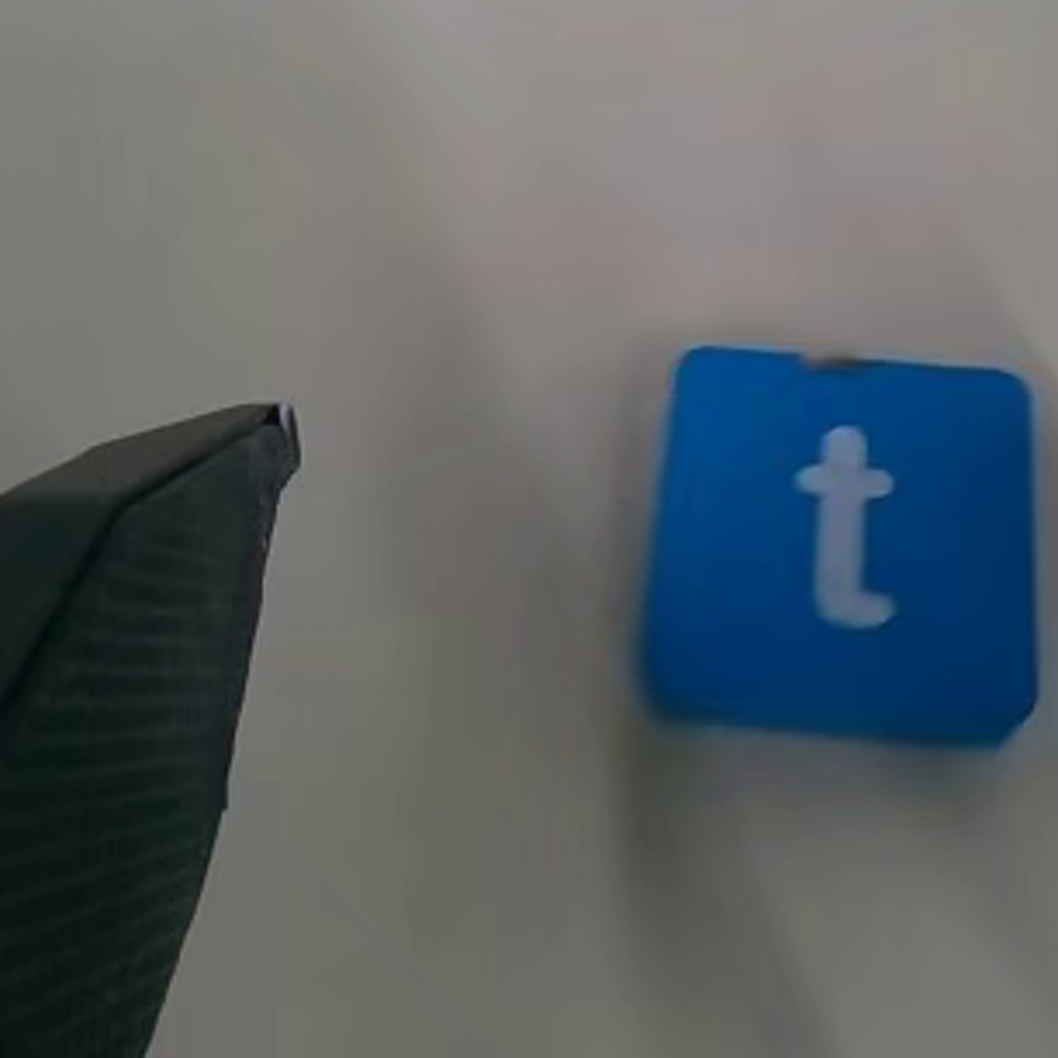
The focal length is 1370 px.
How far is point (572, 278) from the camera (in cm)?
13.4
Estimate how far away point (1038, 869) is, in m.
0.11
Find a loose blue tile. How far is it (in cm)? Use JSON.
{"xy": [838, 537], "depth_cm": 10.8}
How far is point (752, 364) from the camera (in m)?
0.12
